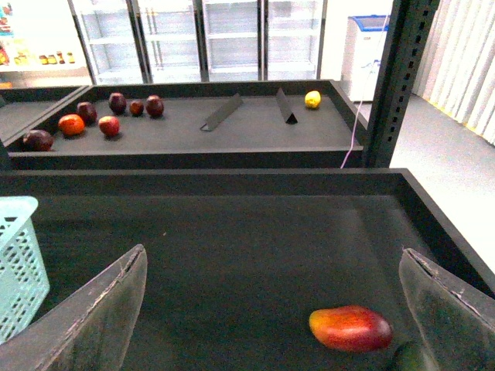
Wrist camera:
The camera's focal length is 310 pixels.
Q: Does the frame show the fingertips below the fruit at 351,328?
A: no
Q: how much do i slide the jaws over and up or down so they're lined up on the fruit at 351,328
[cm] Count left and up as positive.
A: [-14.8, -34.2]
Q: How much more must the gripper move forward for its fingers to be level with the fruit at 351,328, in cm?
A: 21.9
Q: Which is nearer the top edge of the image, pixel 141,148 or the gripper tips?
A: pixel 141,148
